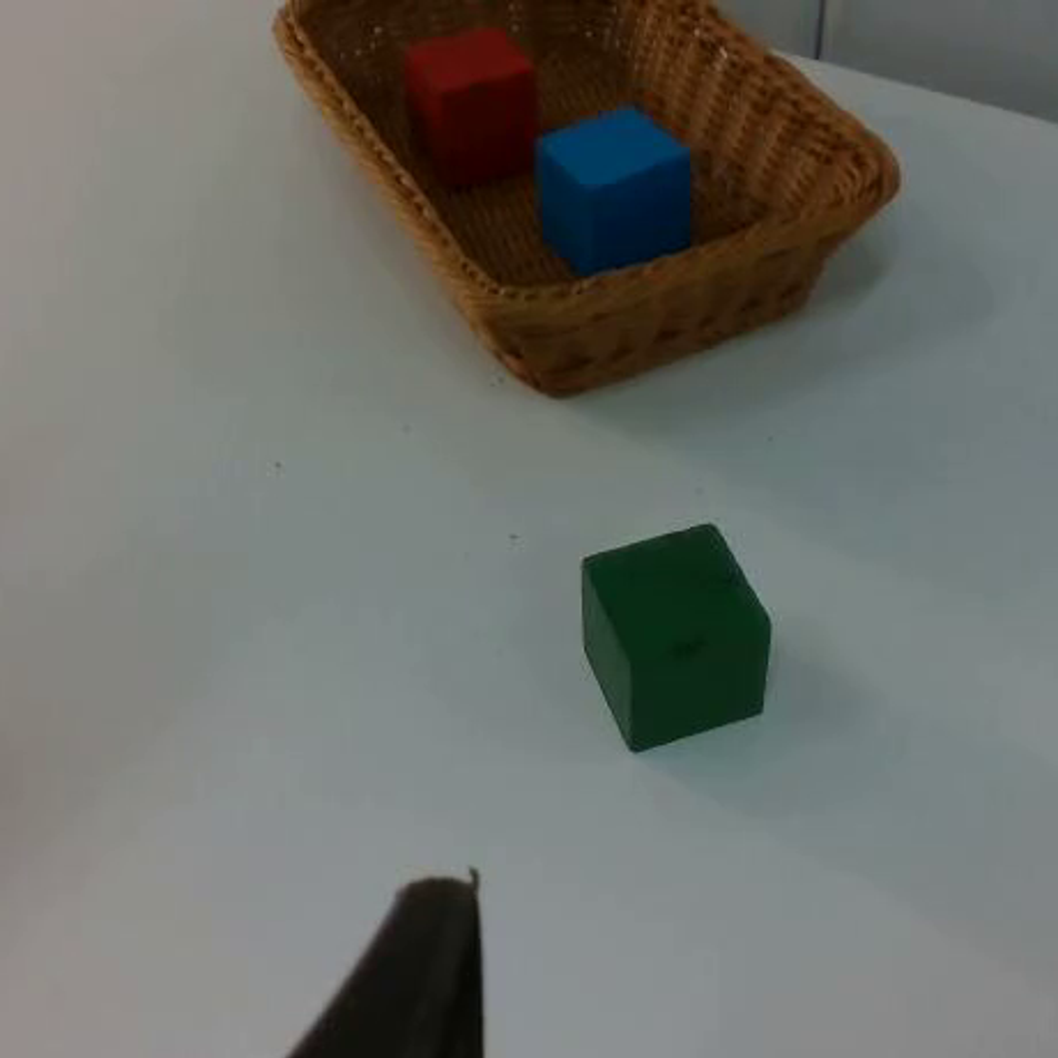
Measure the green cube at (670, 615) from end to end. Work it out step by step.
Real size ≈ 6.7 cm
Opposite edges: (648, 540), (705, 730)
Size in the image = √((705 − 648)² + (730 − 540)²) = 198 px
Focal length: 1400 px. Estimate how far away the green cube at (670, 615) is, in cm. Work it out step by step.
Distance from the camera = focal length × real size / size in the image = 1400 × 6.7 / 198 = 47.4 cm
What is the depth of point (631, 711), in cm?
45.2
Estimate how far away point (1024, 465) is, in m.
0.554
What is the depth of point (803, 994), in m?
0.412
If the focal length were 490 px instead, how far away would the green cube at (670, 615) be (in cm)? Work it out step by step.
Distance from the camera = focal length × real size / size in the image = 490 × 6.7 / 198 = 16.6 cm
